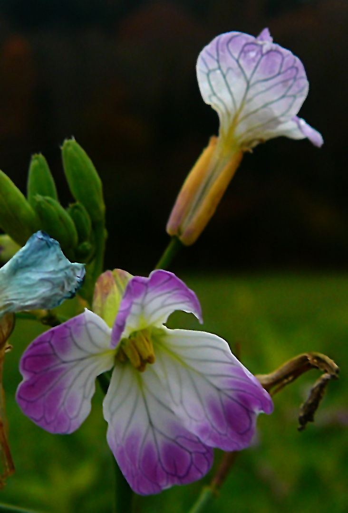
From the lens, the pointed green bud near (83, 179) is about 9 cm away.
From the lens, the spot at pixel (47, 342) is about 7 cm away.
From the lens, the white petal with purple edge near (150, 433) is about 7 cm away.
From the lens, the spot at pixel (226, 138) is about 9 cm away.
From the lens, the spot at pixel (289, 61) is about 8 cm away.
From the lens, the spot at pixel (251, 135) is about 9 cm away.
